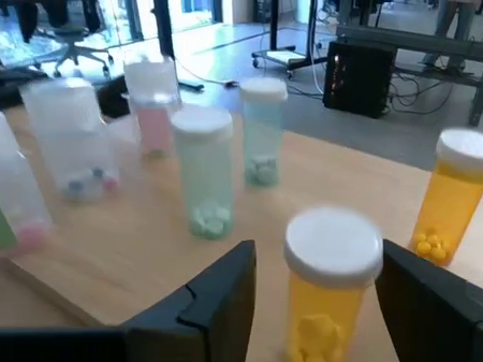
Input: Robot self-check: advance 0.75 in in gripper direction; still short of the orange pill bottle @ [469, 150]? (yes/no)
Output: yes
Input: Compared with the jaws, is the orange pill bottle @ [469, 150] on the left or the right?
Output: right
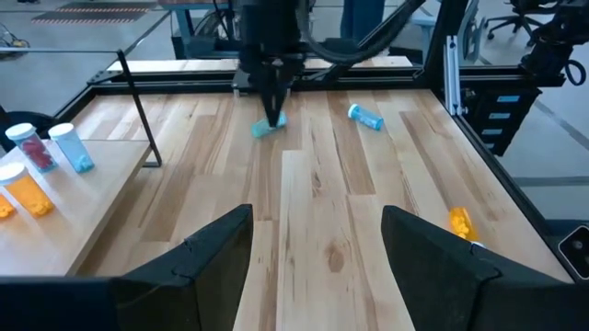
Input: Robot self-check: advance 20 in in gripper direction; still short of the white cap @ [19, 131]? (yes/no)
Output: no
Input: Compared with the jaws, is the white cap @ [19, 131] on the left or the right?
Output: left
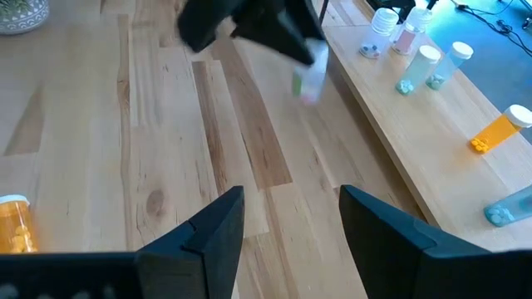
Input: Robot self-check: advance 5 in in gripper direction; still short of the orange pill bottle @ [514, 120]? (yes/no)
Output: yes
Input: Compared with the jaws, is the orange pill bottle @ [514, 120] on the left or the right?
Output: right
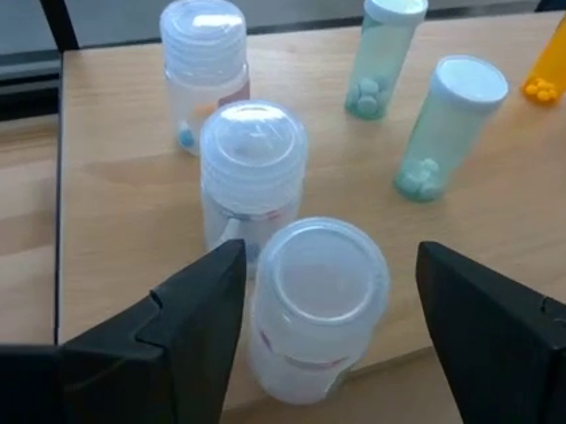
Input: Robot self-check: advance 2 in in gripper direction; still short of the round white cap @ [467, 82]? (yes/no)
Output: yes
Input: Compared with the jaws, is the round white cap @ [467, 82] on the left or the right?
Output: right
